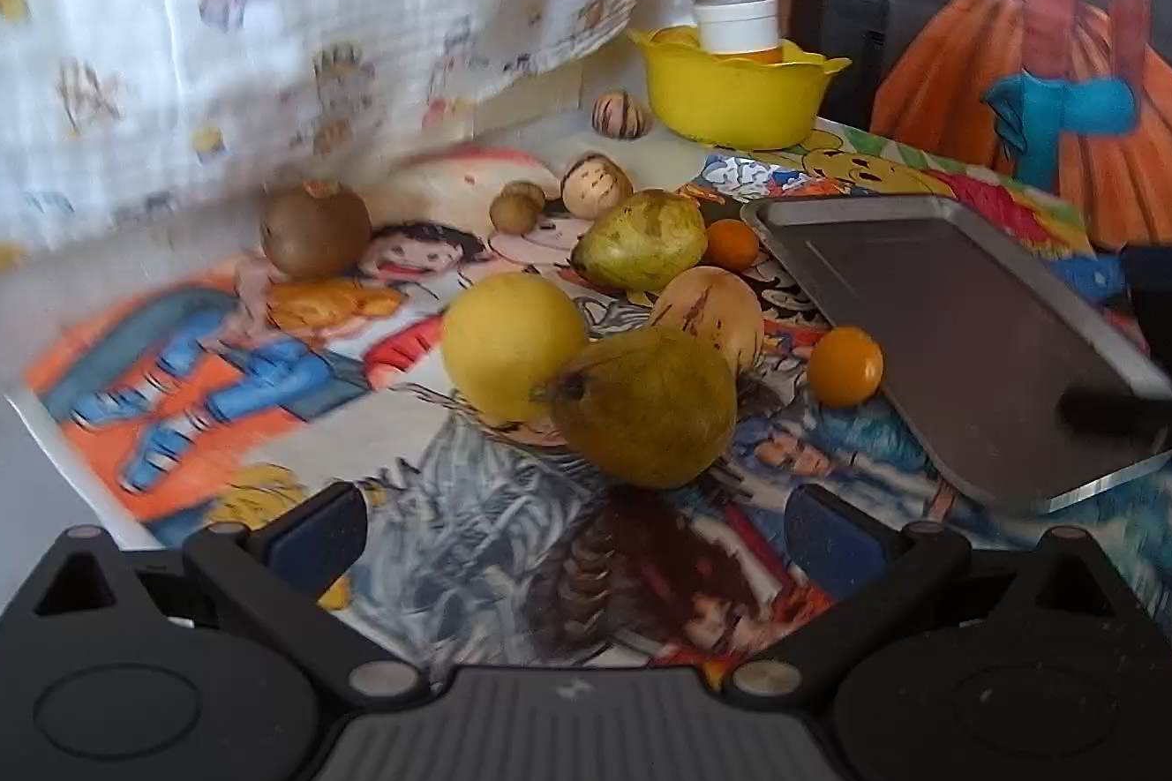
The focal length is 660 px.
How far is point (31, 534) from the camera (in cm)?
17.5
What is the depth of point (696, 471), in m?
0.212
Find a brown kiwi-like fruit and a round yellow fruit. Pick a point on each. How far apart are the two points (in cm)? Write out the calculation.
Brown kiwi-like fruit: pixel (317, 229), depth ≈ 32.2 cm
Round yellow fruit: pixel (514, 328), depth ≈ 23.0 cm
Difference in the image plane ≈ 12.5 cm
Depth difference = 32.2 - 23.0 = 9.2 cm
Total distance = √(difference in the image plane² + depth difference²) = √(12.5² + 9.2²) = 15.5 cm
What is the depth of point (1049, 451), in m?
0.243
